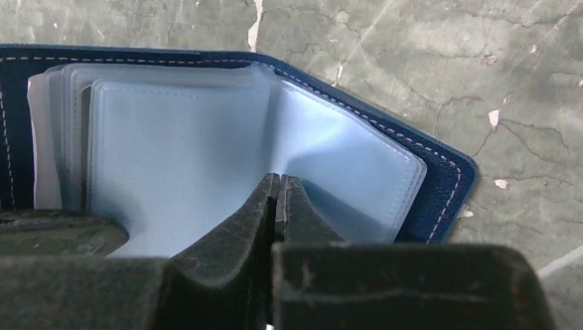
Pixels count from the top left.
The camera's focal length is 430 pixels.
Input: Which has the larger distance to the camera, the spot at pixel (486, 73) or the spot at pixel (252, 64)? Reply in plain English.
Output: The spot at pixel (252, 64) is further.
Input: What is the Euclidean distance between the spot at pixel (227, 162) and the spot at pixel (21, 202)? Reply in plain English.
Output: roughly 6.9 centimetres
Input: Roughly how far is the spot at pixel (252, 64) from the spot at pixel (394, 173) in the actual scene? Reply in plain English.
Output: It comes to 6.2 centimetres.
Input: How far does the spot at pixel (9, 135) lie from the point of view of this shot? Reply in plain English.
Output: Estimated at 13.1 centimetres.
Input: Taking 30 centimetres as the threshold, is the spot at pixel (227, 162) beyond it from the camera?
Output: no
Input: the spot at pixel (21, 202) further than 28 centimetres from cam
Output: no
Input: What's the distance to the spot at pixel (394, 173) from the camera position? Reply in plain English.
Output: 12.5 centimetres, roughly.
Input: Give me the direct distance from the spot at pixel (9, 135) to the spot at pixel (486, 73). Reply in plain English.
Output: The distance is about 13.8 centimetres.
